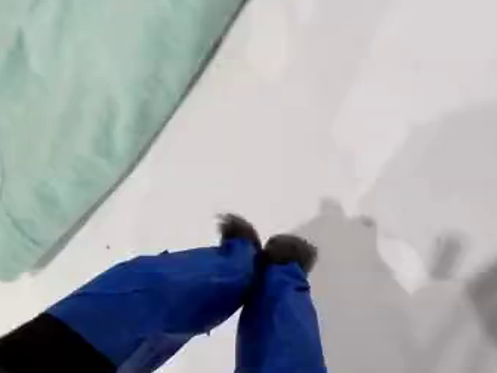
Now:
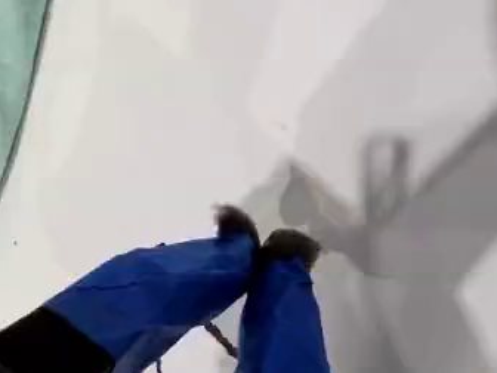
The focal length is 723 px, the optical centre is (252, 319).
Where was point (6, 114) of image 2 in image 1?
[146, 124]
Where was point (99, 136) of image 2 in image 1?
[239, 179]
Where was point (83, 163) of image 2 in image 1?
[213, 198]
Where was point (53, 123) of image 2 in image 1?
[193, 149]
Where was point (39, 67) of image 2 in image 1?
[195, 90]
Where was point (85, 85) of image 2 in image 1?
[239, 124]
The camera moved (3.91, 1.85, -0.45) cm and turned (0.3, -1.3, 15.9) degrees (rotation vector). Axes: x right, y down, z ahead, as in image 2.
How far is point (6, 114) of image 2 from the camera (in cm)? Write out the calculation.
In image 1: (146, 124)
Lens distortion: small
Corrected for the turn = (146, 124) rotated by (-0.3, 1.3, -15.9) degrees = (114, 163)
Disparity in x = 114 - 6 = 108 px
Pixels from centre = 114 - 252 = -138 px
Depth = (focal length * move right - pixels from centre * move ahead) / disparity = (723 * 3.91 - (-138) * (-0.45)) / 108 = (2826.93 - 62.1) / 108 = 2764.83 / 108 = 25.6 cm
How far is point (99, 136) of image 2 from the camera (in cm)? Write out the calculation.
In image 1: (239, 179)
Lens distortion: small
Corrected for the turn = (239, 179) rotated by (-0.3, 1.3, -15.9) degrees = (218, 190)
Disparity in x = 218 - 99 = 119 px
Pixels from centre = 218 - 252 = -34 px
Depth = (focal length * move right - pixels from centre * move ahead) / disparity = (723 * 3.91 - (-34) * (-0.45)) / 119 = (2826.93 - 15.3) / 119 = 2811.63 / 119 = 23.6 cm
